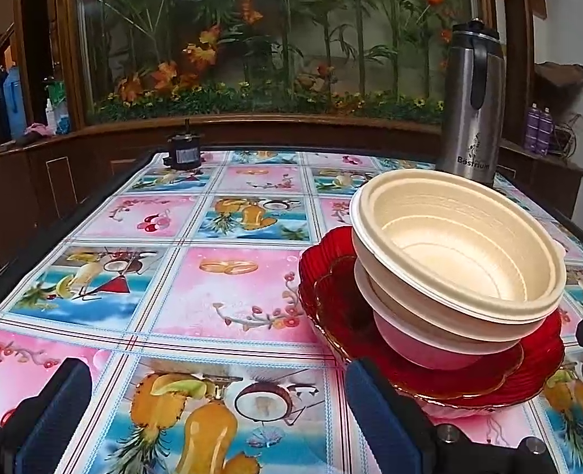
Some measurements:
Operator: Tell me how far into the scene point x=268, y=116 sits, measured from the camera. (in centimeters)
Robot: About 129.0 cm
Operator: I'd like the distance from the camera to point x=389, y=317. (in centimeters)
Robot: About 18.6 cm
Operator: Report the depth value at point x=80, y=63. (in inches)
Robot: About 45.7 in
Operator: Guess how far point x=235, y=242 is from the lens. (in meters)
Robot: About 0.361 m
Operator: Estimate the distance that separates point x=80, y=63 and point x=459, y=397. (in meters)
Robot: About 1.623 m
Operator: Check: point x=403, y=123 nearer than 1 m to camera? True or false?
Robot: False
